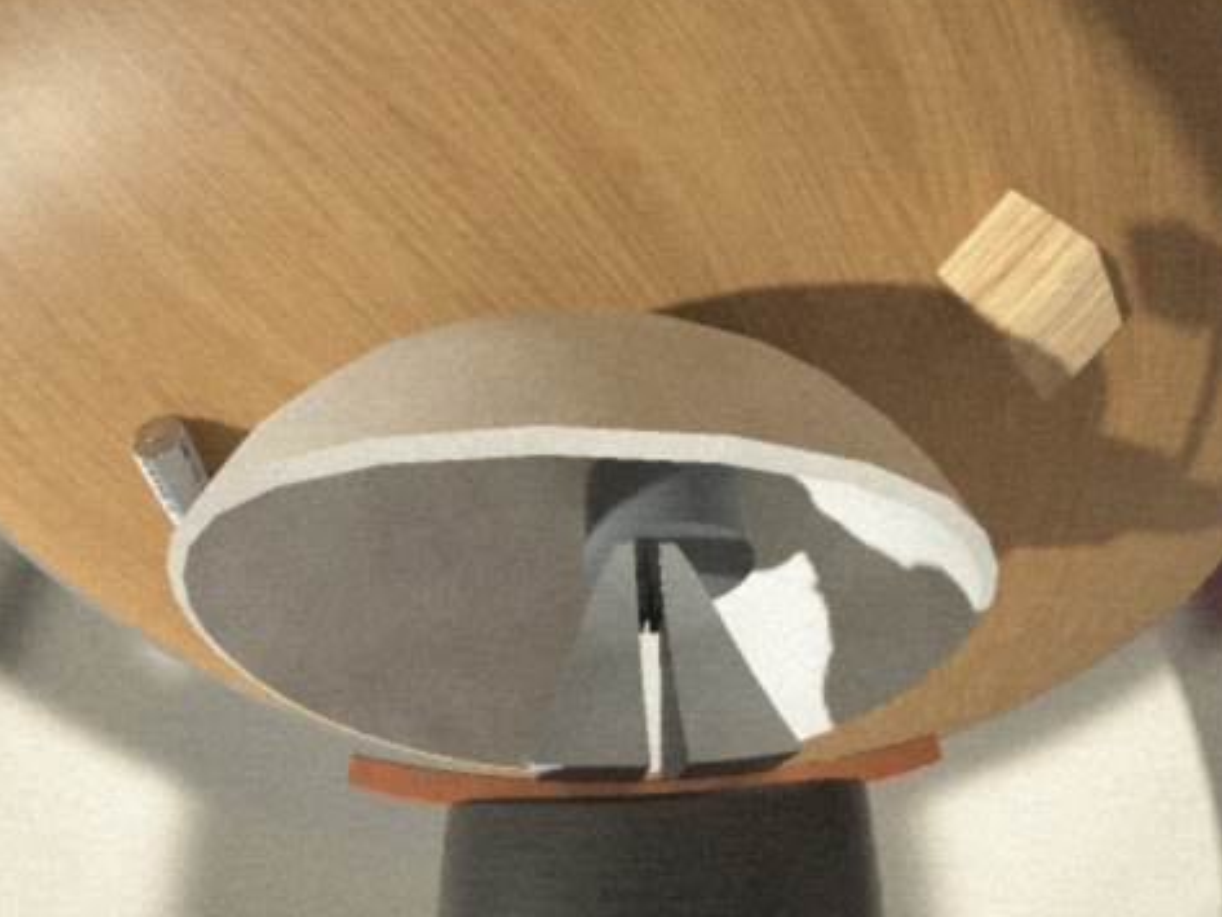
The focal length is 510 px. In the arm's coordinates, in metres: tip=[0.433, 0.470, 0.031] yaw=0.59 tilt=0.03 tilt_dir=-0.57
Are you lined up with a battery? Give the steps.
Battery: at (169, 463)
Going straight down, the gripper lands at: (644, 549)
Gap right in the picture ≈ -0.147 m
Gap up in the picture ≈ 0.006 m
Picture right, in the arm's axes = (cos(yaw), sin(yaw)) = (cos(0.59), sin(0.59)) = (0.831, 0.556)
Picture up, in the arm's axes = (-sin(yaw), cos(yaw)) = (-0.556, 0.831)
Move = gap right · picture right + gap up · picture up = -0.147 · (0.831, 0.556) + 0.006 · (-0.556, 0.831) = (-0.125, -0.077) m
Target = tip + move = (0.433, 0.470) + (-0.125, -0.077) = (0.308, 0.393) m
Distance to move = √((-0.125)² + (-0.077)²) = 0.147 m
Lined up (within 0.02 m)? 0.147 ≥ 0.02, so no
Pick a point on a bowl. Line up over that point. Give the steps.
Bowl: at (494, 546)
Going straight down, the gripper lands at: (644, 549)
Gap right in the picture ≈ -0.044 m
Gap up in the picture ≈ -0.041 m
Picture right, in the arm's axes = (cos(yaw), sin(yaw)) = (cos(0.59), sin(0.59)) = (0.831, 0.556)
Picture up, in the arm's axes = (-sin(yaw), cos(yaw)) = (-0.556, 0.831)
Move = gap right · picture right + gap up · picture up = -0.044 · (0.831, 0.556) + (-0.041) · (-0.556, 0.831) = (-0.014, -0.059) m
Target = tip + move = (0.433, 0.470) + (-0.014, -0.059) = (0.419, 0.411) m
Distance to move = √((-0.014)² + (-0.059)²) = 0.061 m
Lined up before moving (within 0.02 m)? 0.061 ≥ 0.02, so no
